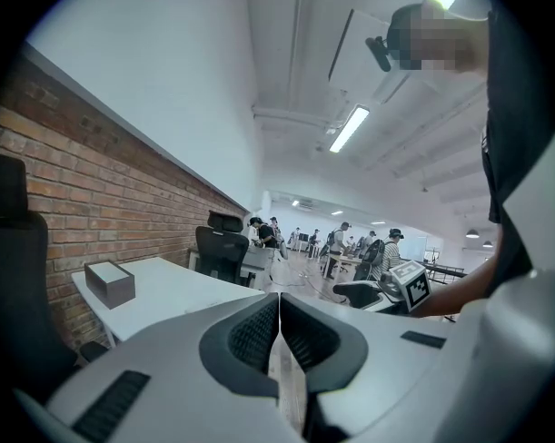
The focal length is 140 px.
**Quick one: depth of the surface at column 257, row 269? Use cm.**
Approximately 127.2 centimetres.

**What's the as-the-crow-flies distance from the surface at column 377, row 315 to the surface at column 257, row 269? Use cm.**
Just about 130.1 centimetres.

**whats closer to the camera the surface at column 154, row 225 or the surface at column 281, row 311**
The surface at column 281, row 311 sits closer.

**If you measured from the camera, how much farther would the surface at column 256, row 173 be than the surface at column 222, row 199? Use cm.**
Looks like 114.5 centimetres.

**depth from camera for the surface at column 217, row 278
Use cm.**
Around 115.5 centimetres.

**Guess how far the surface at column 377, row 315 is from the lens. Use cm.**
Around 6.2 centimetres.

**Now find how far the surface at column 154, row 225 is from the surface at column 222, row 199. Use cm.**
About 120.4 centimetres apart.

